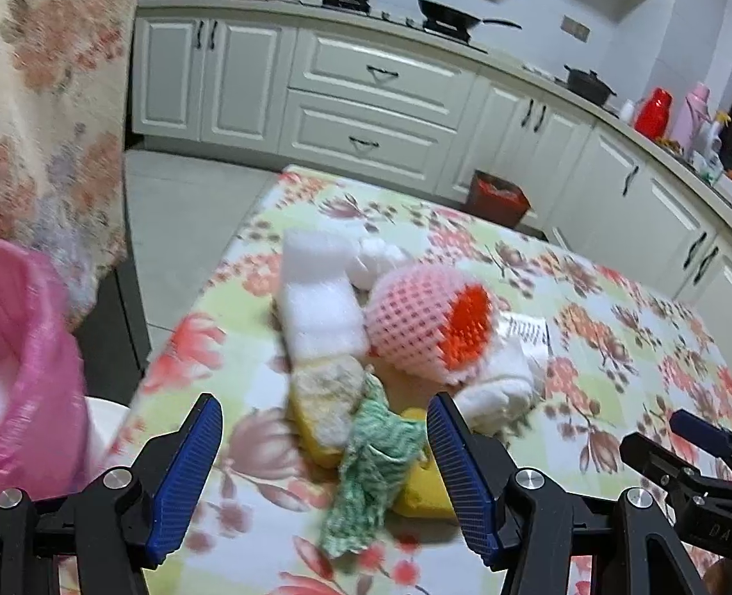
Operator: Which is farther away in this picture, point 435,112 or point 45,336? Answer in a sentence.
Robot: Point 435,112 lies farther out.
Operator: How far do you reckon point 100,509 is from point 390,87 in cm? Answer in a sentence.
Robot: That's roughly 167.3 centimeters.
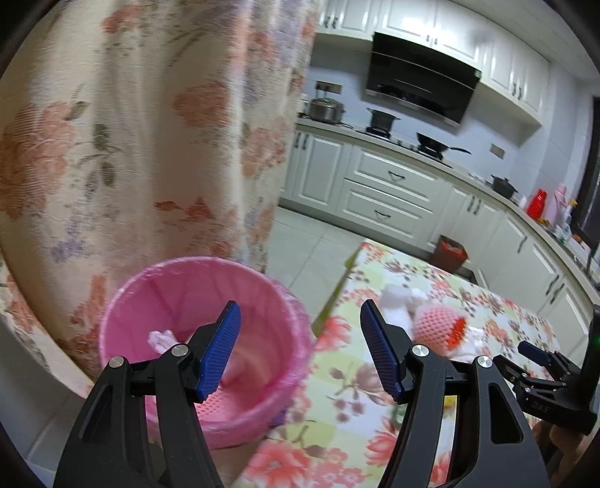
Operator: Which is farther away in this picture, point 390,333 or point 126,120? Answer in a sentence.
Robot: Point 126,120 lies farther out.
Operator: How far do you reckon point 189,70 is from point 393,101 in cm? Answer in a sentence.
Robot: That's roughly 206.5 centimeters.
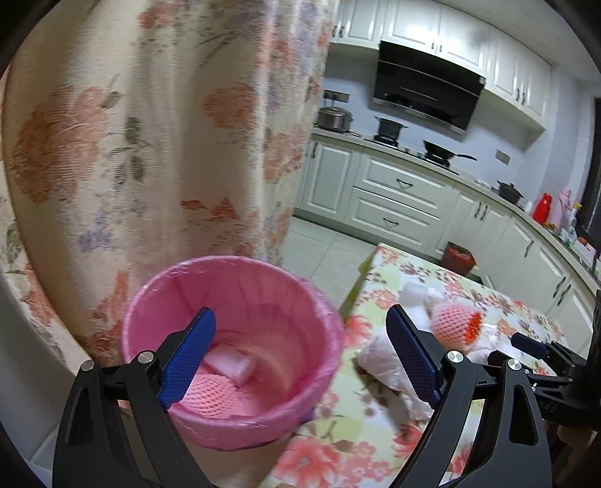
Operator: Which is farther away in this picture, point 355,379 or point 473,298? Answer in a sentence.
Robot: Point 473,298 lies farther out.
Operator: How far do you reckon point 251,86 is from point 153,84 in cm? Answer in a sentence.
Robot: That's roughly 13.4 centimeters.
